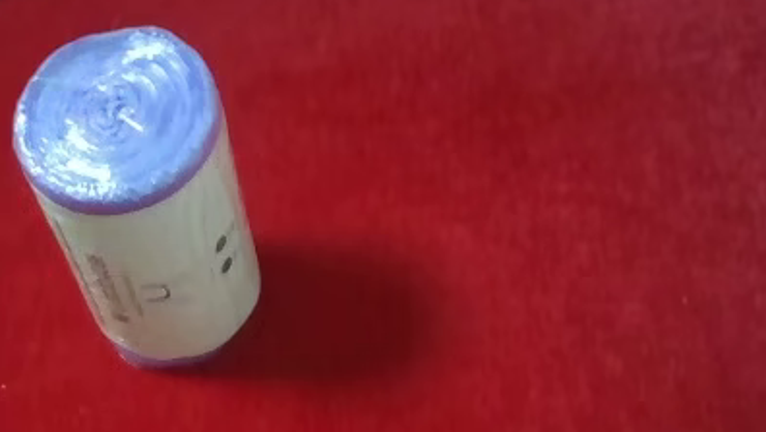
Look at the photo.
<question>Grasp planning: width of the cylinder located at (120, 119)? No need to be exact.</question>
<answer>Approx. 61 millimetres.</answer>
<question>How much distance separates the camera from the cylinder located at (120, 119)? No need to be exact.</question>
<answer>Approx. 350 millimetres.</answer>
